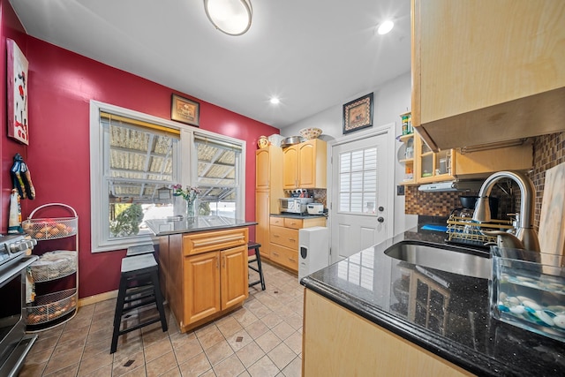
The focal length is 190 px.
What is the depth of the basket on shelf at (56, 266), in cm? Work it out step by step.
Edges: (30, 270), (77, 260)
Real size ≈ 41.7 cm
Apparent size = sqrt((77 - 30)^2 + (270 - 260)^2) = 48 px
Depth = focal length * real size / apparent size = 190 * 41.7 / 48 = 165.1 cm
